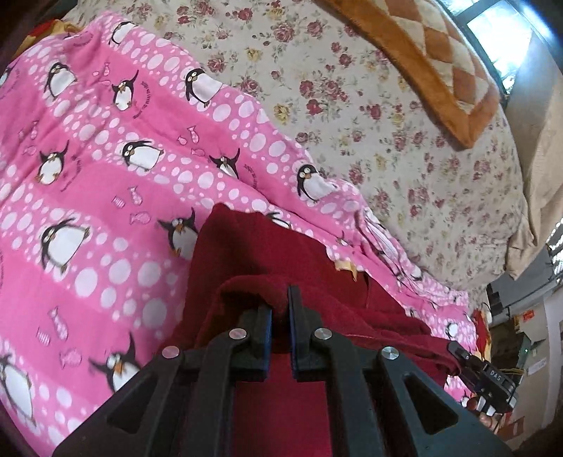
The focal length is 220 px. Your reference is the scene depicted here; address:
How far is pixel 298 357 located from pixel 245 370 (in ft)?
0.063

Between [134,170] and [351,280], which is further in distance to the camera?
[351,280]

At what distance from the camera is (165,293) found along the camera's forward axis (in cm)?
15.0

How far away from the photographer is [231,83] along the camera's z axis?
0.744ft

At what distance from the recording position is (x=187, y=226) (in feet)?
0.644

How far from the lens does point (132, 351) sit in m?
0.110

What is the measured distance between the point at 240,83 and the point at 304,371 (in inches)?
11.97

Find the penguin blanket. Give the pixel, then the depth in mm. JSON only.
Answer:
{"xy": [105, 175], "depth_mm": 162}

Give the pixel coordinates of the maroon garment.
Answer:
[316,266]

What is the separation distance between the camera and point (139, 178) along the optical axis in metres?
0.185

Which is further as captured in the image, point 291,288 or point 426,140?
point 426,140

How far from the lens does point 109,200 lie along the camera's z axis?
0.151m

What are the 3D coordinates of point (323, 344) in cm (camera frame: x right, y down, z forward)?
(1.5, 4.0, 7.1)

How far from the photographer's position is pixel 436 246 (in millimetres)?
391

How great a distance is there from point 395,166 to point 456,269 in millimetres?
371

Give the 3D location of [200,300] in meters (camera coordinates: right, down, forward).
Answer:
(-0.061, 0.048, 0.148)

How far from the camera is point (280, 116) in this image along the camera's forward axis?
0.253 metres

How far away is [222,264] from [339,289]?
165 mm

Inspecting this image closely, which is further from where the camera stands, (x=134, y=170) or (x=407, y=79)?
(x=407, y=79)
